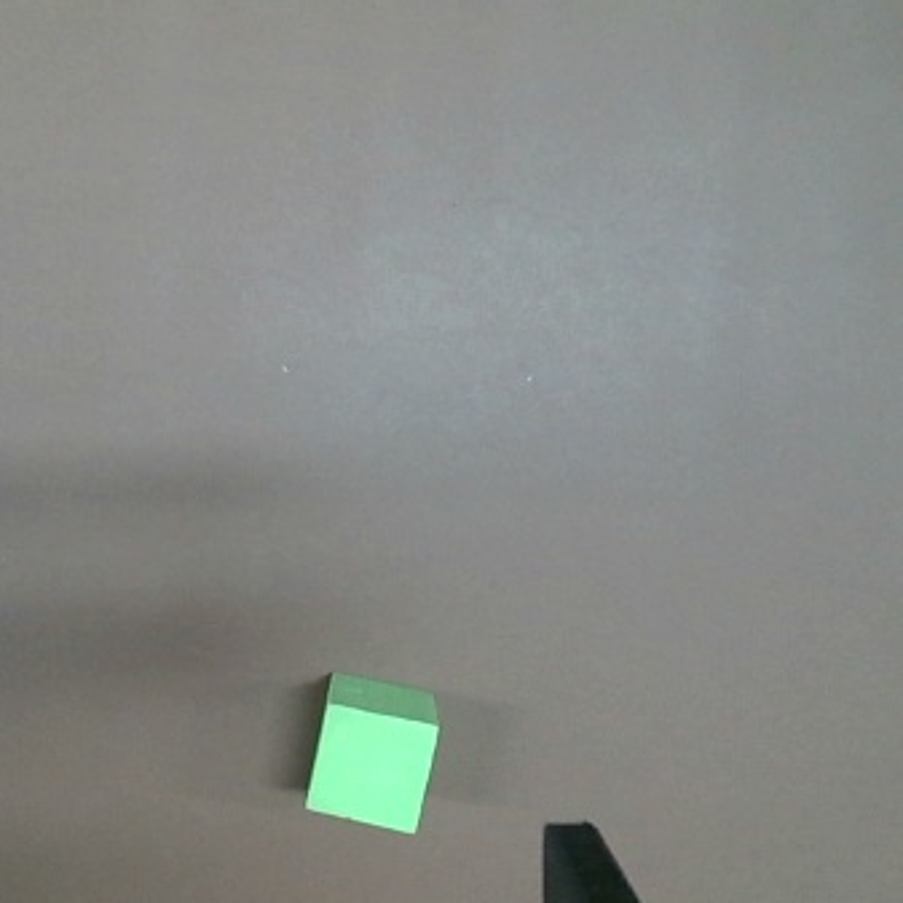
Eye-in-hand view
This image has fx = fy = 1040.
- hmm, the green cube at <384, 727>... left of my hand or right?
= right
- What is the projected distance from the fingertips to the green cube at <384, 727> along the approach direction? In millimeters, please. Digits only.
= 367
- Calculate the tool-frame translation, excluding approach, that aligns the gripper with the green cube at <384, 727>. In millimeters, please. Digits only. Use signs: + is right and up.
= 54, -122
